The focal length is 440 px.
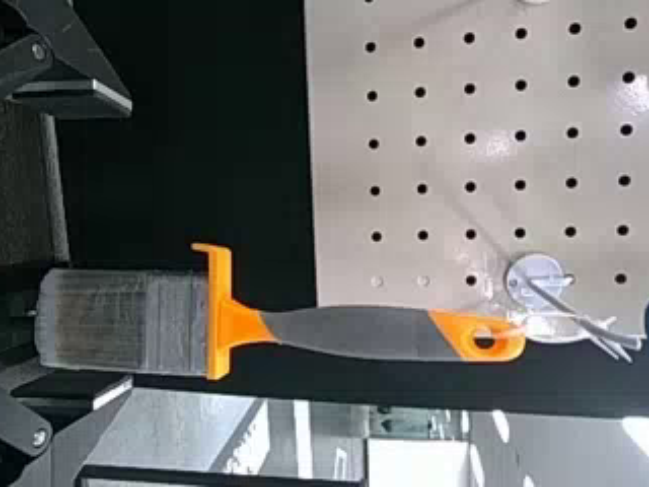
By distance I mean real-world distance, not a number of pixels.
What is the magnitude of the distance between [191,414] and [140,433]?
0.371 meters

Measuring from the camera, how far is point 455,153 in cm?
26.6

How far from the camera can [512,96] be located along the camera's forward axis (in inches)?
10.14

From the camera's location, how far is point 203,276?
214 mm

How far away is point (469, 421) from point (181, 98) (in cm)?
401.8

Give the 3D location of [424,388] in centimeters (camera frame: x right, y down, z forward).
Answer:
(7.5, 10.8, 32.7)

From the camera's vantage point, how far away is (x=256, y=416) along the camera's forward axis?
8.325ft

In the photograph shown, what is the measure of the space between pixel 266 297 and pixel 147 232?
100mm

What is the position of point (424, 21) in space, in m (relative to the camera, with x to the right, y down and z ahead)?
(0.059, -0.131, 0.258)

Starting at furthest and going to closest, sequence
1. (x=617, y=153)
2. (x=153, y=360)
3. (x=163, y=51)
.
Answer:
1. (x=163, y=51)
2. (x=617, y=153)
3. (x=153, y=360)

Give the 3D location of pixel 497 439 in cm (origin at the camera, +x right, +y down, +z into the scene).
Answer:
(126.9, 143.4, 319.8)

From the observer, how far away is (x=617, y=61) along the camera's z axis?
9.77 inches

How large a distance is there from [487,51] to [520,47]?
18mm

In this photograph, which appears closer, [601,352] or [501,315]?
[501,315]

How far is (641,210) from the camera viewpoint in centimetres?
25.6

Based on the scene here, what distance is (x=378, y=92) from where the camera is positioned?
26.6 centimetres

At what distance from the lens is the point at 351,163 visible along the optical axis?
27.5 cm

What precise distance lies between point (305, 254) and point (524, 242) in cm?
14.2

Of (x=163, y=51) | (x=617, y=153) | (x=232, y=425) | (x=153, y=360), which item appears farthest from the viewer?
(x=232, y=425)

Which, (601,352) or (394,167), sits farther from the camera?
(601,352)

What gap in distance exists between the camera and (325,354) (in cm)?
33.2

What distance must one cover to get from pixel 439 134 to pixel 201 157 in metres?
0.161

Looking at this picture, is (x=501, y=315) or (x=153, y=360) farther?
(x=501, y=315)
